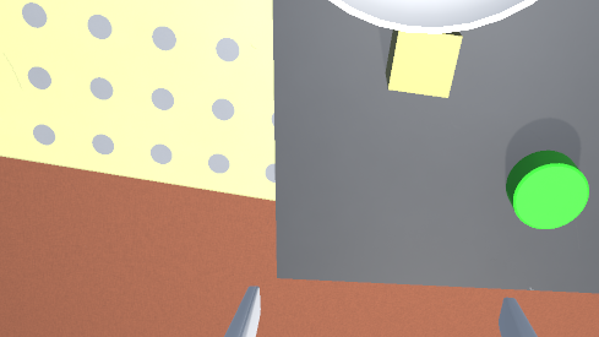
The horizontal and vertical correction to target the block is 0.026 meters right and 0.015 meters up.
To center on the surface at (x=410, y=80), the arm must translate right.
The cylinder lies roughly 0.217 meters from the fingertips.
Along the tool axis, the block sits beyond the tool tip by 0.171 meters.
